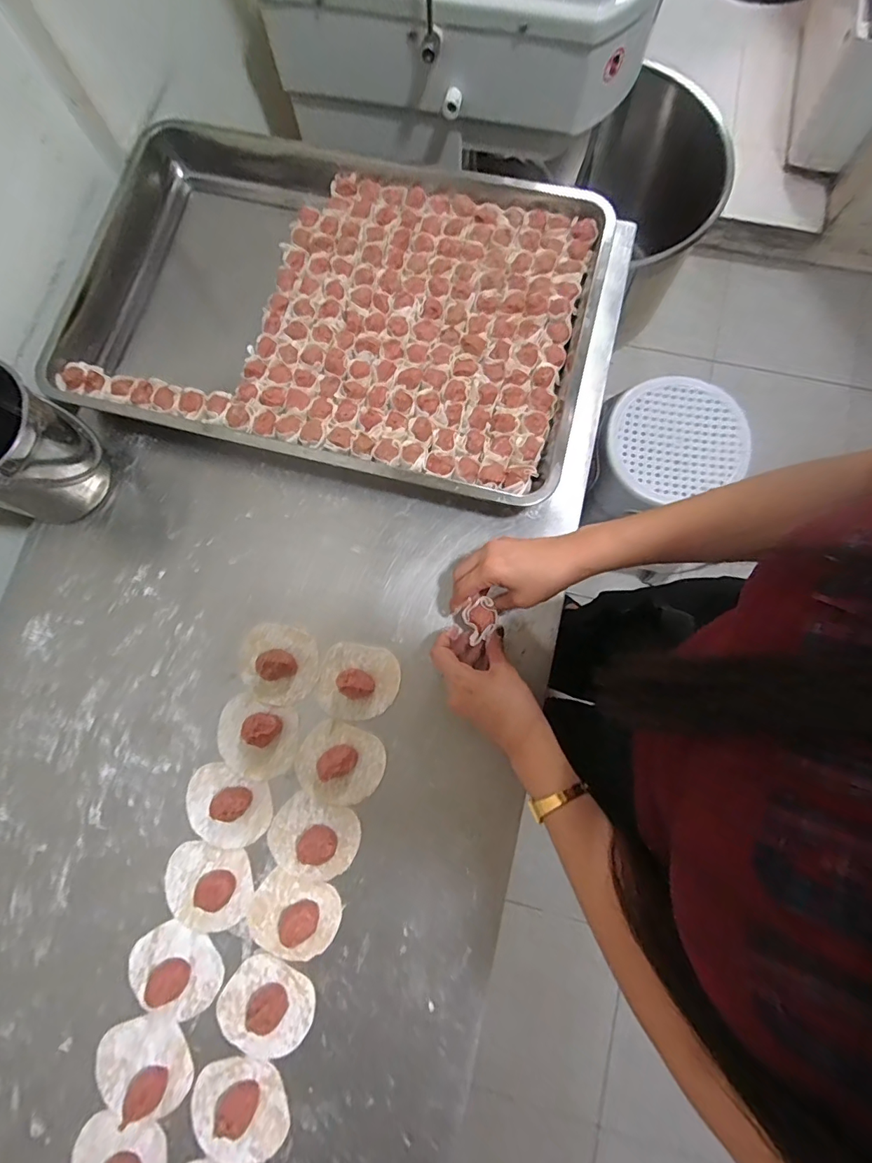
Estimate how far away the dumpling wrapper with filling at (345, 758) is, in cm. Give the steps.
Edges: (294, 765), (386, 765)
Real span ≈ 9.1 cm
Span in pixels = 386 − 294 = 92 px
Focal length ≈ 470 px
Depth = focal length × real span ÷ span in pixels = 470 × 9.1 ÷ 92 = 46.5 cm
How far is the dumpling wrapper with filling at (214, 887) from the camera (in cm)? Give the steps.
Edges: (203, 842), (203, 933)
Real span ≈ 8.8 cm
Span in pixels = 933 − 842 = 91 px
Depth = focal length × real span ÷ span in pixels = 470 × 8.8 ÷ 91 = 45.5 cm
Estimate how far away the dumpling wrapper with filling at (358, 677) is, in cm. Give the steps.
Edges: (316, 684), (400, 684)
Real span ≈ 8.6 cm
Span in pixels = 400 − 316 = 84 px
Depth = focal length × real span ÷ span in pixels = 470 × 8.6 ÷ 84 = 48.1 cm
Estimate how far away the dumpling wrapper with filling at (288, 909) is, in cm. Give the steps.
Edges: (250, 902), (337, 933)
Real span ≈ 8.7 cm
Span in pixels = √((337 − 250)² + (933 − 902)²) = 92 px
Depth = focal length × real span ÷ span in pixels = 470 × 8.7 ÷ 92 = 44.4 cm
